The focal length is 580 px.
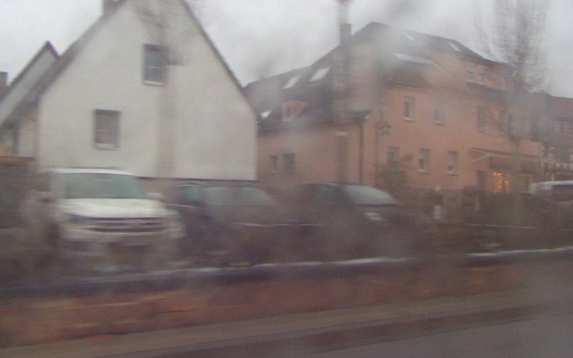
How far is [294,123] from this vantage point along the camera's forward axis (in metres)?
34.0

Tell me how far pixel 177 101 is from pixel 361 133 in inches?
453

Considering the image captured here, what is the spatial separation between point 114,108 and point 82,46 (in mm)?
2338

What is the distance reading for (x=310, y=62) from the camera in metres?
39.7

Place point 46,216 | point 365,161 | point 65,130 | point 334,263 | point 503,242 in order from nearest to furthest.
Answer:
point 46,216 → point 334,263 → point 503,242 → point 65,130 → point 365,161

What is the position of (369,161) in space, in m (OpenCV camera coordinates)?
(4.03, -0.83, 30.00)

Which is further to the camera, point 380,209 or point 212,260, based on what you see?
point 380,209

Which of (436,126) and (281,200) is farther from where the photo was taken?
(436,126)

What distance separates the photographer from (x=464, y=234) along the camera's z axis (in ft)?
28.7

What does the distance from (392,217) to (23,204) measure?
4592mm

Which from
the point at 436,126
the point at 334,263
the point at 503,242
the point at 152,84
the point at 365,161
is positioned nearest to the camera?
the point at 334,263

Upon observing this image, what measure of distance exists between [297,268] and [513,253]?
3.66 m

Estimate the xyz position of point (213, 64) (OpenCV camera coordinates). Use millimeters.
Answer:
(-2819, -4245, 22211)

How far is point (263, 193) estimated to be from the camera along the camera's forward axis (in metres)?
6.99

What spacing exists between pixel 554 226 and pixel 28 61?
2907 cm

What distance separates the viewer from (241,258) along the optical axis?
6138 mm

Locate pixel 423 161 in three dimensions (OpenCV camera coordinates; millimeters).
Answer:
(7311, -896, 32859)

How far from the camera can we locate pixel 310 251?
22.4 feet

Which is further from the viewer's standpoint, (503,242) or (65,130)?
(65,130)

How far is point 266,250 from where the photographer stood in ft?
21.4

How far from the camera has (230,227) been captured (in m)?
6.50

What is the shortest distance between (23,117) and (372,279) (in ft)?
60.9

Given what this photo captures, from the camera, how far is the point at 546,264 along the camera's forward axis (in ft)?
28.6
